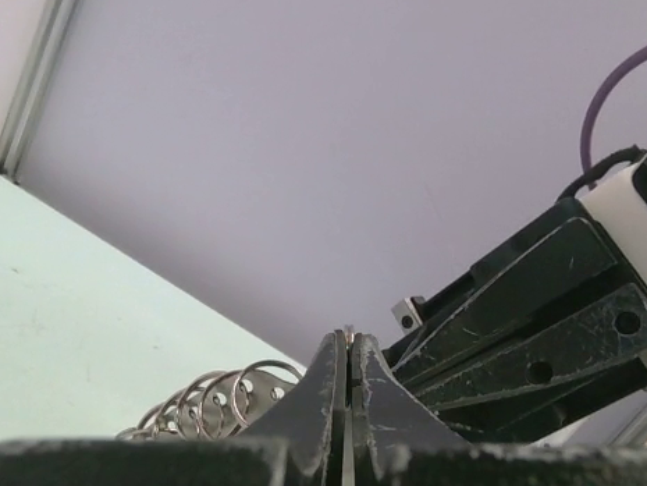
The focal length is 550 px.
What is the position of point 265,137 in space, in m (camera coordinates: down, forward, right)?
(-0.151, 0.799, -0.083)

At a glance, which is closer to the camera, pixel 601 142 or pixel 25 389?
pixel 25 389

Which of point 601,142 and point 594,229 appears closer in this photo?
point 594,229

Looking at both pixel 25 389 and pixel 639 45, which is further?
pixel 639 45

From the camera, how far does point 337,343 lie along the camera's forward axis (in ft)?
0.435

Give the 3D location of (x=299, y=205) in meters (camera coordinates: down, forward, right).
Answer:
(-0.054, 0.808, -0.034)

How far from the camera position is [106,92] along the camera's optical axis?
83.4 centimetres

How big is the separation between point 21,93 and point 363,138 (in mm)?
514

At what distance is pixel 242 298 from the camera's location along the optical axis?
2.801ft

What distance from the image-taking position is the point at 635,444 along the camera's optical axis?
736 millimetres

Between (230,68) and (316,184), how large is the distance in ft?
0.659

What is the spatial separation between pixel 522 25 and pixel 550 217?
59.6 cm

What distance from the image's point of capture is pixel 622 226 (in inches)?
7.56

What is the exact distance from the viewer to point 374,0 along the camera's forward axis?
0.732 m

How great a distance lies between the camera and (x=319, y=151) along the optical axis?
78.7 cm

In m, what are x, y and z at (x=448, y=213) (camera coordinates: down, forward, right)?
(-0.041, 0.766, 0.178)

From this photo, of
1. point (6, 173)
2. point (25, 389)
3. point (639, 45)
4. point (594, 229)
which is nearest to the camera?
point (594, 229)

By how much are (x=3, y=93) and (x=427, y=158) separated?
0.619 meters

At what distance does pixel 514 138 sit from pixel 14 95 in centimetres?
72.6

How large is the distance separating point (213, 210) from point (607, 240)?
0.703 meters

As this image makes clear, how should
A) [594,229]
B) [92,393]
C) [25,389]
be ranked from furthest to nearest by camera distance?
[92,393] → [25,389] → [594,229]

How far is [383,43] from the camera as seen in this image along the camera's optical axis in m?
0.740

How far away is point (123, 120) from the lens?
838 millimetres
